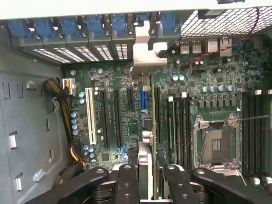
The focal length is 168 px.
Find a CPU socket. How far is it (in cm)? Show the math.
Pixel: (214, 145)
Edges: (194, 144), (239, 144)
Span in the image = 239 - 194 = 45 px
Real span ~ 7.7 cm
Distance = focal length * real span / span in the image = 168 * 7.7 / 45 = 28.7 cm
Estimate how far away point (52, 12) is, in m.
0.105
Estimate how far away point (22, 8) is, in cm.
10.4
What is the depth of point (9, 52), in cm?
14.4
